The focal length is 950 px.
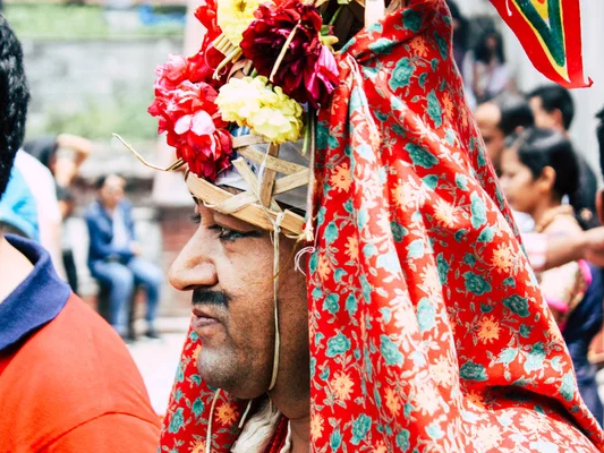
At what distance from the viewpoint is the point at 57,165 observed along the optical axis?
9073 mm

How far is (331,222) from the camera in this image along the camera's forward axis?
1.93 meters

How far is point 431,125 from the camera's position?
201 centimetres

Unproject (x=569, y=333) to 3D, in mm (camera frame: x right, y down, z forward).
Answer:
(1203, 482, 4272)

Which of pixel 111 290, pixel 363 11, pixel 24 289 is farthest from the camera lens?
pixel 111 290

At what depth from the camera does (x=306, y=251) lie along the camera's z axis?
6.55ft

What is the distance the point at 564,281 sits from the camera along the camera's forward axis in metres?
4.39

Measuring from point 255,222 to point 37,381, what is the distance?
0.72 m

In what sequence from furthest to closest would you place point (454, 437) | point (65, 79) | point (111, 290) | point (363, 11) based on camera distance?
point (65, 79), point (111, 290), point (363, 11), point (454, 437)

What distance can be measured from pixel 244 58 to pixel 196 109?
157 millimetres

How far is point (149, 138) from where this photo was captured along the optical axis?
49.5 ft

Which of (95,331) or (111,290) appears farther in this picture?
(111,290)

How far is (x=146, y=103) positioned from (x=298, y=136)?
1348 cm

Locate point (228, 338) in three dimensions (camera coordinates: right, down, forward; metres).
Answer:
(-0.16, 0.25, 2.09)

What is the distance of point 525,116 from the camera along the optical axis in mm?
6113

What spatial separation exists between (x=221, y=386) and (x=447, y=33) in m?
0.92

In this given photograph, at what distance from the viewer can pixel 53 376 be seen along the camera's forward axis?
91.6 inches

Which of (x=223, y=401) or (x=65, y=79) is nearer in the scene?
(x=223, y=401)

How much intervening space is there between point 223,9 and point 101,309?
9.71 meters

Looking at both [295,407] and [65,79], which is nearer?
[295,407]

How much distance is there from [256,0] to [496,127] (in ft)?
13.3

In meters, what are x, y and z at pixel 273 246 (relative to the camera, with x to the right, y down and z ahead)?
(-0.06, 0.04, 2.07)

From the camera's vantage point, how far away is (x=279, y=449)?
237 centimetres
